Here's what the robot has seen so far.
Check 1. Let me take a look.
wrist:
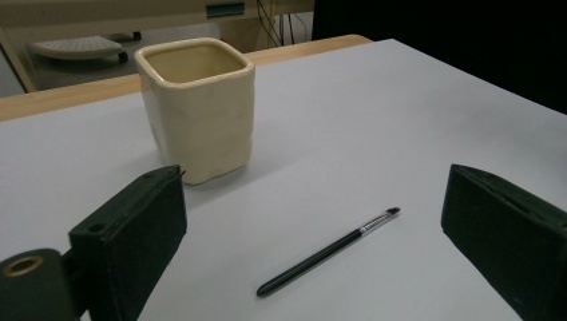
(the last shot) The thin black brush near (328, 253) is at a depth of 23.7 cm.
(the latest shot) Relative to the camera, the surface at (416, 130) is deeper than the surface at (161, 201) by 31.2 cm.
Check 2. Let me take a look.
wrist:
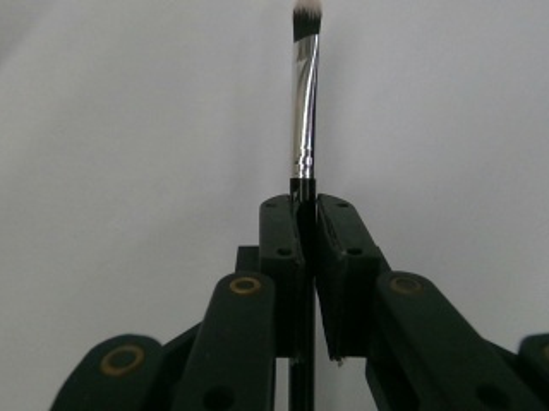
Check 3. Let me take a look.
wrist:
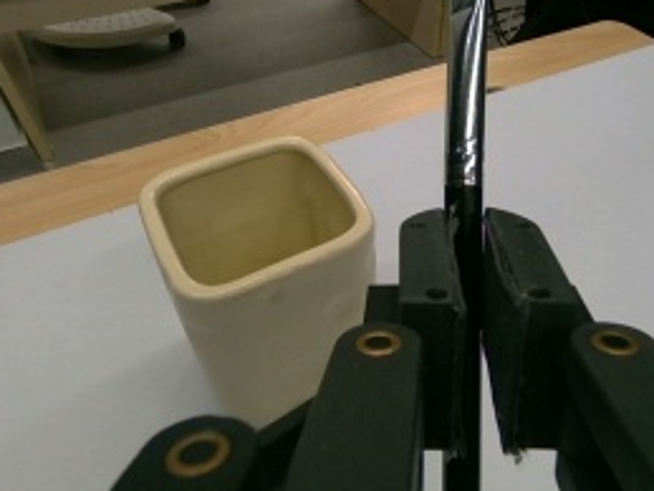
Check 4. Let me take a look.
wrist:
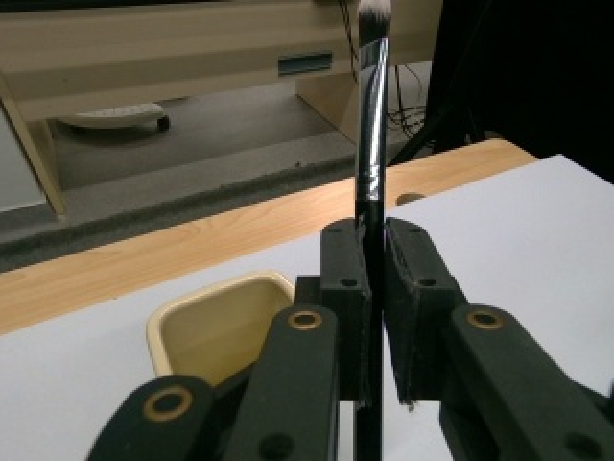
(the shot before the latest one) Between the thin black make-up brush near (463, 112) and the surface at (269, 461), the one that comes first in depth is the surface at (269, 461).
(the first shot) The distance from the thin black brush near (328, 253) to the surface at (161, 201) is 18.6 cm.
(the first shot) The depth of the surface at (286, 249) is 23.9 cm.
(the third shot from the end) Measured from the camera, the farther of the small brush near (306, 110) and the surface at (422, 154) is the surface at (422, 154).
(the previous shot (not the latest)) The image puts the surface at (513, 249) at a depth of 8.7 cm.
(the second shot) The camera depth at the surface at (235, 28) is 13.9 cm.
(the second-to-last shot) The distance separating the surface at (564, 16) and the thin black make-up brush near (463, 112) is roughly 153.0 cm.
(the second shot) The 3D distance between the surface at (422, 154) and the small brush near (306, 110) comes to 5.5 cm.
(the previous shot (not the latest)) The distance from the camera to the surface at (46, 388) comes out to 30.4 cm.
